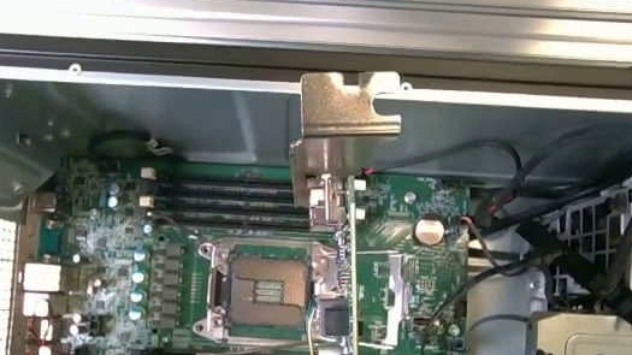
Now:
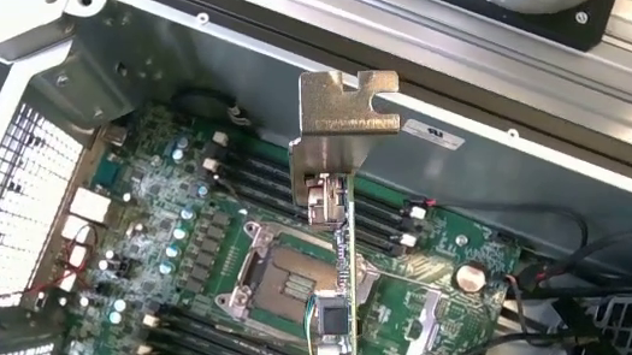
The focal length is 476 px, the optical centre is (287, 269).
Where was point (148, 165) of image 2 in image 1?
[88, 220]
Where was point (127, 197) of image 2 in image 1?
[76, 258]
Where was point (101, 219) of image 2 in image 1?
[57, 287]
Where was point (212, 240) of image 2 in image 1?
[172, 273]
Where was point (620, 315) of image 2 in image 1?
[579, 222]
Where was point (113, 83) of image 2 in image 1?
[21, 155]
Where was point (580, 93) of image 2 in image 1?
[480, 22]
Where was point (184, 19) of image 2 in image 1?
[61, 76]
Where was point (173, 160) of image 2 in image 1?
[111, 208]
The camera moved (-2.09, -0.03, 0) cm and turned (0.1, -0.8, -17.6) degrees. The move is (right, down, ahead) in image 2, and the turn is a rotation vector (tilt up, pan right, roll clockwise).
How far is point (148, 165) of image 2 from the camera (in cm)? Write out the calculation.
Match in image 1: (88, 220)
Lens distortion: small
Without the rotation = (88, 220) rotated by (-0.1, 0.8, 17.6) degrees = (120, 165)
Disparity in x = 120 - 148 = -28 px
Pixels from centre = 120 - 287 = -167 px
Depth = (focal length * move right - pixels from centre * move ahead) / disparity = (476 * (-2.09) - (-167) * 0) / (-28) = (-994.84 - 0) / (-28) = -994.84 / (-28) = 35.5 cm
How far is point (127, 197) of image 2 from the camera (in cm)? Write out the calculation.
Match in image 1: (76, 258)
Lens distortion: small
Without the rotation = (76, 258) rotated by (-0.1, 0.8, 17.6) degrees = (97, 197)
Disparity in x = 97 - 127 = -30 px
Pixels from centre = 97 - 287 = -190 px
Depth = (focal length * move right - pixels from centre * move ahead) / disparity = (476 * (-2.09) - (-190) * 0) / (-30) = (-994.84 - 0) / (-30) = -994.84 / (-30) = 33.2 cm
